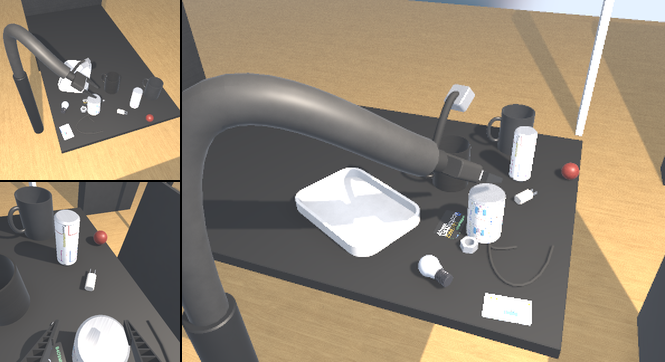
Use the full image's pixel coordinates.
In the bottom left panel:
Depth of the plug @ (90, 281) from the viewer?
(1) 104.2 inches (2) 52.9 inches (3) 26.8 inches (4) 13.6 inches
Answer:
(4)
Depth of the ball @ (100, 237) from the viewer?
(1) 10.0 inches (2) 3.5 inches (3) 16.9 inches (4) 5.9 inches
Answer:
(3)
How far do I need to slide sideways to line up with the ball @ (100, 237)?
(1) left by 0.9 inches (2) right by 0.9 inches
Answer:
(2)
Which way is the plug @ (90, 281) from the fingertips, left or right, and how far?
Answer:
left by 0.2 inches
